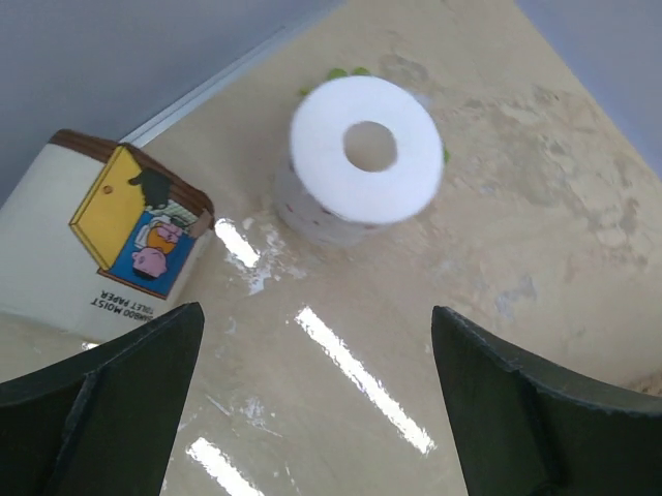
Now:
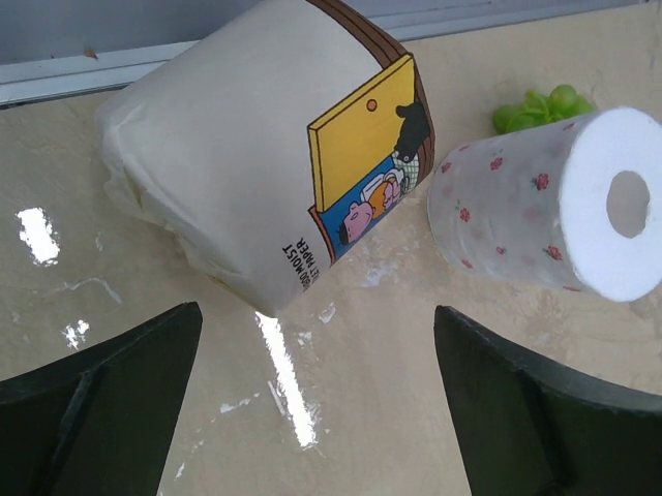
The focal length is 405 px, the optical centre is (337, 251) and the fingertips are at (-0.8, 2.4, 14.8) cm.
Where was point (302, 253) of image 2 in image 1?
[111, 300]
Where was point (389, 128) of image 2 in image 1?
[131, 196]
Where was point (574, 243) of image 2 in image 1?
[329, 198]
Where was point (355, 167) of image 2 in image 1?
[119, 231]
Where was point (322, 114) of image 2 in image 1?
[75, 212]
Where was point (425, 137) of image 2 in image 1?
[169, 186]
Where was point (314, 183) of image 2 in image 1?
[92, 255]
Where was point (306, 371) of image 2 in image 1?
[233, 375]
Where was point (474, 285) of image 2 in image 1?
[352, 251]
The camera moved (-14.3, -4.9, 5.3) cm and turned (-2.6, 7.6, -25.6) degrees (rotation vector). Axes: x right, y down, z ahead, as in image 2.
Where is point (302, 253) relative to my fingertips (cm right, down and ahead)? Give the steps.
Match in image 1: (111, 300)
Lens distortion: small
Corrected for the turn = (111, 300) rotated by (2.6, -7.6, 25.6) degrees = (41, 161)
Parallax in x = 41 - 302 = -261 px
Pixels from centre = 41 - 337 = -296 px
Depth = (focal length * move right - pixels from centre * move ahead) / parallax = (405 * (-14.3) - (-296) * 5.3) / (-261) = (-5791.5 - (-1568.8)) / (-261) = -4222.7 / (-261) = 16.2 cm
Right of the camera = (x - centre x) * depth / focal length = (302 - 337) * 16.2 / 405 = -1.4 cm
Down from the camera = (y - centre y) * depth / focal length = (253 - 251) * 16.2 / 405 = 0.1 cm
From the fingertips = (right, down, depth) - fingertips = (-1.4, 0.1, 16.2) - (-0.8, 2.4, 14.8) = (-0.6, -2.3, 1.4) cm
If I closed now, would that point be between the fingertips? no
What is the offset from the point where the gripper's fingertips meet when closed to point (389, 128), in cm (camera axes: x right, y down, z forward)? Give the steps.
Match in image 1: (131, 196)
Lens distortion: small
Corrected for the turn = (131, 196) rotated by (2.6, -7.6, 25.6) degrees = (111, 69)
Parallax in x = 111 - 389 = -278 px
Pixels from centre = 111 - 337 = -226 px
Depth = (focal length * move right - pixels from centre * move ahead) / parallax = (405 * (-14.3) - (-226) * 5.3) / (-278) = (-5791.5 - (-1197.8)) / (-278) = -4593.7 / (-278) = 16.5 cm
Right of the camera = (x - centre x) * depth / focal length = (389 - 337) * 16.5 / 405 = 2.1 cm
Down from the camera = (y - centre y) * depth / focal length = (128 - 251) * 16.5 / 405 = -5.0 cm
From the fingertips = (right, down, depth) - fingertips = (2.1, -5.0, 16.5) - (-0.8, 2.4, 14.8) = (2.9, -7.4, 1.7) cm
If I closed now, would that point be between the fingertips? no
